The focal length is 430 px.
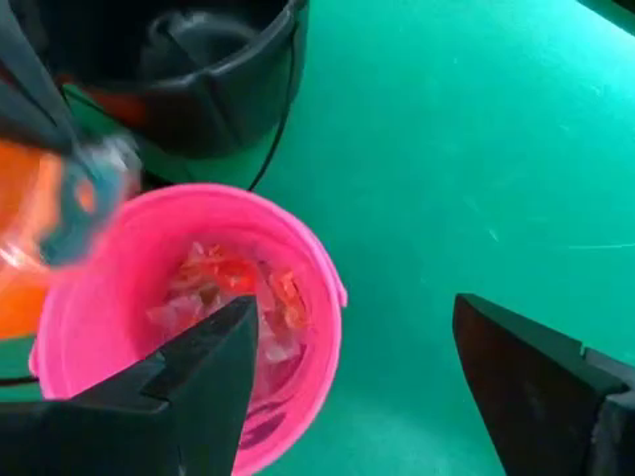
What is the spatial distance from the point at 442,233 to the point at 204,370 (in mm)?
293

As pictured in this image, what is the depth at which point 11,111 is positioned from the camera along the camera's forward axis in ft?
0.42

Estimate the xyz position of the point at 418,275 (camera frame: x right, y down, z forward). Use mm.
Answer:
(78, 29, 330)

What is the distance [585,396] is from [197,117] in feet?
0.78

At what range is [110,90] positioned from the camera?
21.5 cm

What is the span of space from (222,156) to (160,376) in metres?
0.29

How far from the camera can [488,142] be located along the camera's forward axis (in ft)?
1.15

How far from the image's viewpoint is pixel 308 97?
364 mm

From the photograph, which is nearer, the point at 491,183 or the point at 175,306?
the point at 175,306

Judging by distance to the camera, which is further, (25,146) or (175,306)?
(175,306)

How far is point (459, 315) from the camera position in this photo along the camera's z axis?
0.10 metres

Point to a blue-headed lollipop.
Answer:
(87, 198)

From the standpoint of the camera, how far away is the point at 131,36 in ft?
1.11

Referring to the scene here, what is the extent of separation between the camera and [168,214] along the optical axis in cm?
23.8

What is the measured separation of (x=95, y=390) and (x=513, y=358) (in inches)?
2.77

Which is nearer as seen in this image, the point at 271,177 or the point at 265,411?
the point at 265,411

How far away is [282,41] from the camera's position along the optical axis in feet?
0.76

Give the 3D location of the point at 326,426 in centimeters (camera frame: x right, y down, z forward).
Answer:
(0.6, 13.6, 30.7)
